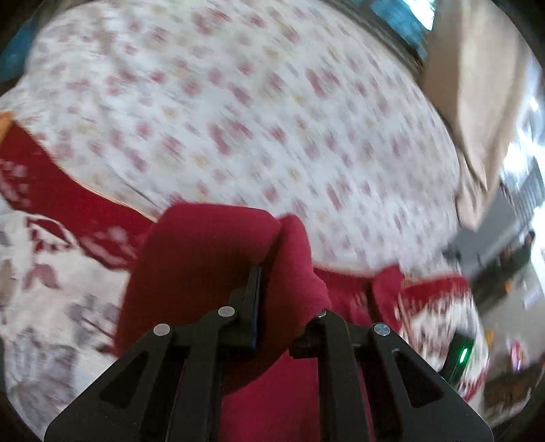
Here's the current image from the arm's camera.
Question: How far is pixel (190, 330) from me, looking through this camera?
Answer: 70 mm

Question: What distance separates pixel (107, 247) from the camera?
Answer: 224 mm

Question: Seen from the camera, which is farther off, pixel (330, 283) or pixel (299, 371)?
Answer: pixel (330, 283)

Question: Estimate the camera's range to pixel (129, 87).
Answer: 254 mm

Question: How far away from the viewer does pixel (305, 219) sit?
Answer: 410 mm

Question: Please report the distance between the lens and pixel (437, 146).
Answer: 460 mm

Question: How far from pixel (107, 247) is pixel (299, 371)?
Answer: 312 mm

